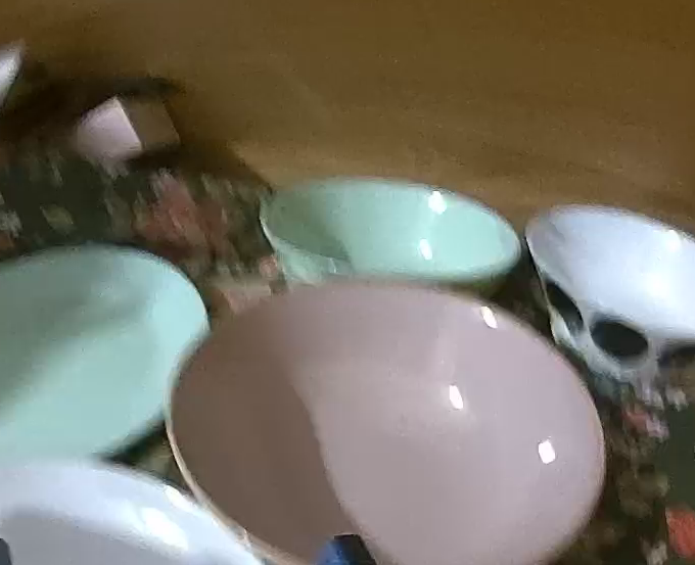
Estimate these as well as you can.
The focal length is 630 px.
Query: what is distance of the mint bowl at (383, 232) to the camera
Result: 0.412 m
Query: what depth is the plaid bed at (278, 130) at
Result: I can't tell, because I don't see any plaid bed.
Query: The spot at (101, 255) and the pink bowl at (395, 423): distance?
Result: 0.212 m
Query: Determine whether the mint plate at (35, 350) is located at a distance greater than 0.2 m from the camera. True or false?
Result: true
